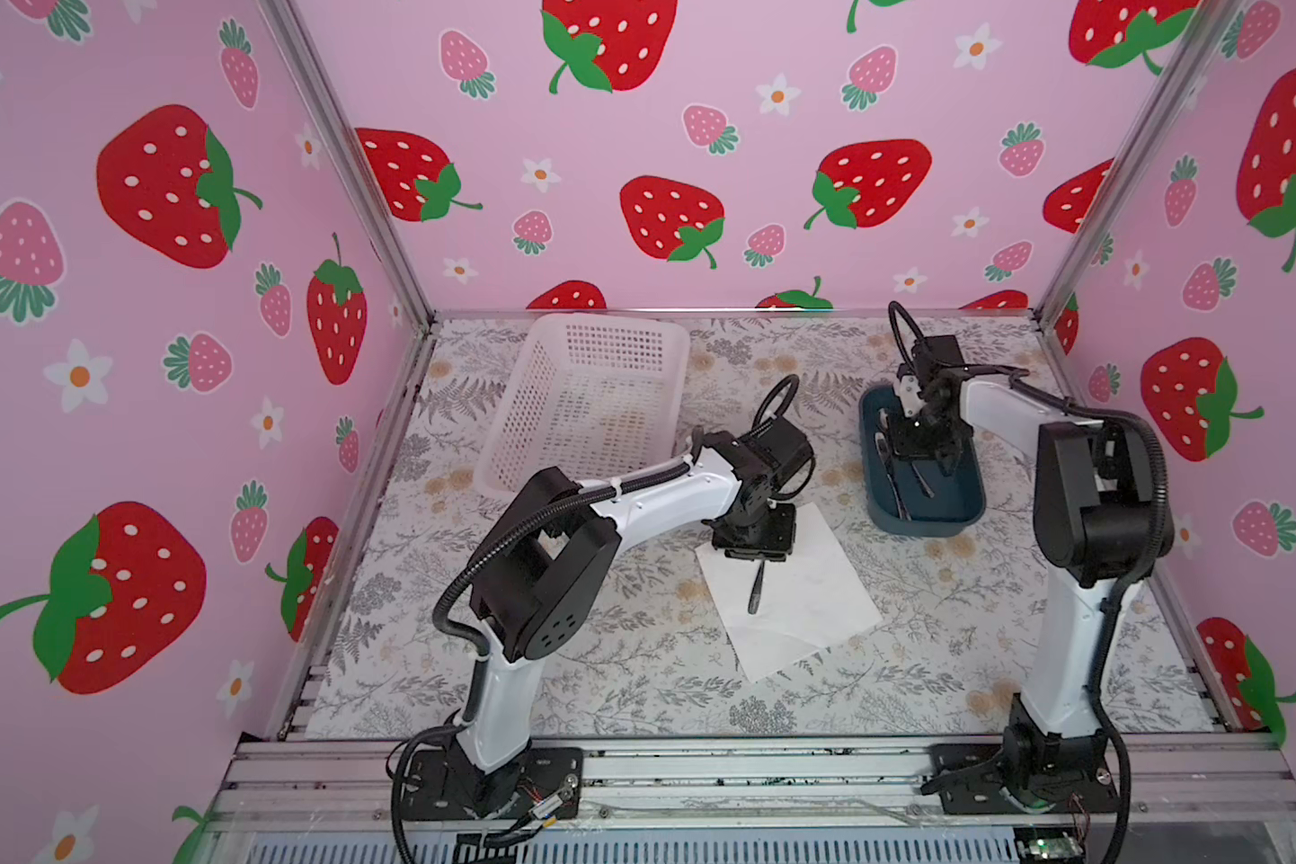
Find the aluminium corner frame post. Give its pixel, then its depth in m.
(362, 145), 1.008 m
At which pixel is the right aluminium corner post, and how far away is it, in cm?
(1137, 187), 103.9 cm
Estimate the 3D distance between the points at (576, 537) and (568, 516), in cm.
4.1
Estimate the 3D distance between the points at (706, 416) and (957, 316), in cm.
54.2
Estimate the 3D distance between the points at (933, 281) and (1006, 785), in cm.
81.7
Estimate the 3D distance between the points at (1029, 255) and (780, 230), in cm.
46.0
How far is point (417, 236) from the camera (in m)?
1.138
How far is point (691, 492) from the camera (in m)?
0.614
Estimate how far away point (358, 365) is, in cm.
105.7
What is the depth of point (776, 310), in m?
1.295
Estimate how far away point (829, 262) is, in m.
1.197
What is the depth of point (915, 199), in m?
1.099
